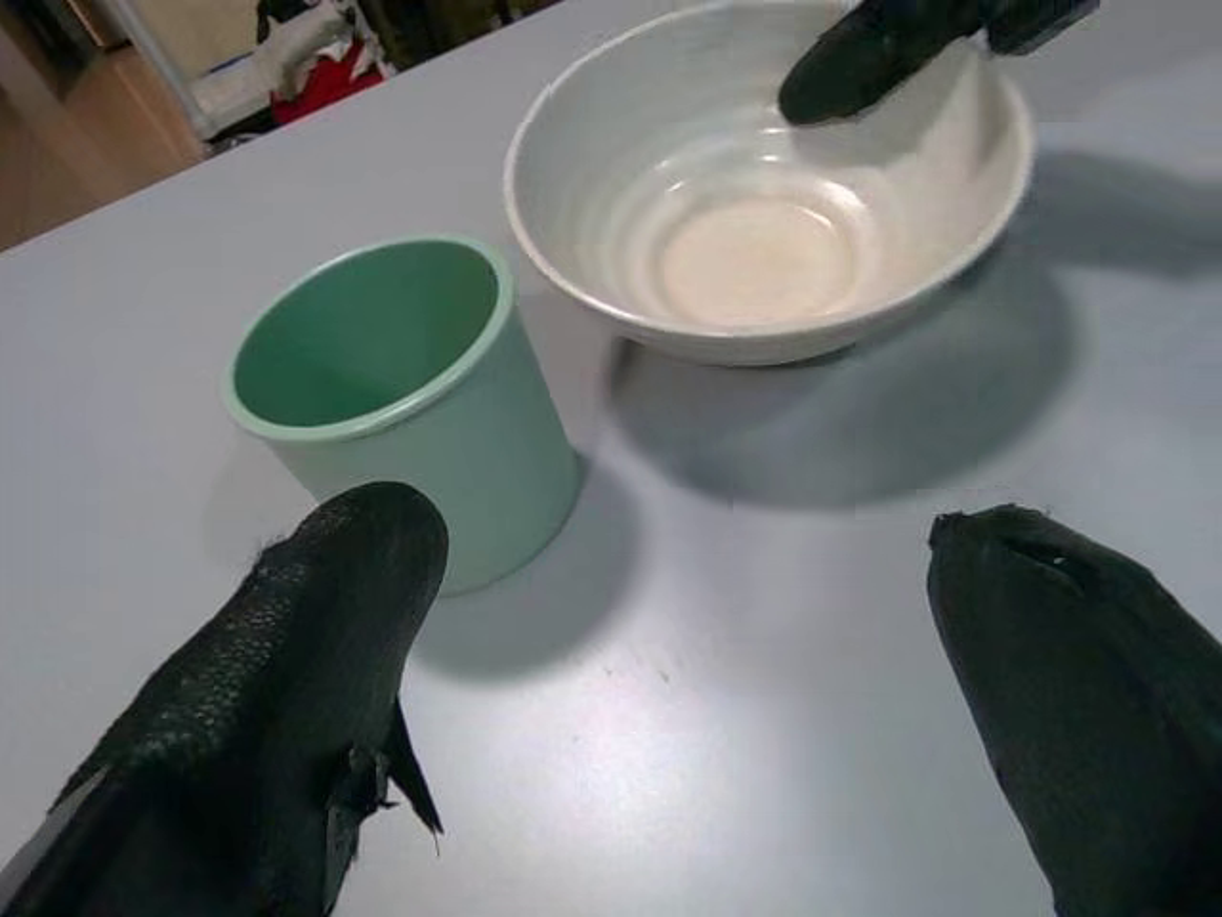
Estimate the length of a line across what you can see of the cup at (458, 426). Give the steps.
Real size ≈ 10.4 cm
Edges: (304, 280), (564, 526)
Apparent size = √((564 - 304)² + (526 - 280)²) = 358 px
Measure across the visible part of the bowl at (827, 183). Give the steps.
Real size ≈ 15.0 cm
Edges: (505, 183), (1028, 183)
Apparent size = 1028 - 505 = 523 px
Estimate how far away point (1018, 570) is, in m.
0.08
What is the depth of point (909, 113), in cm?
26.3
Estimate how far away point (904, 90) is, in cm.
26.3
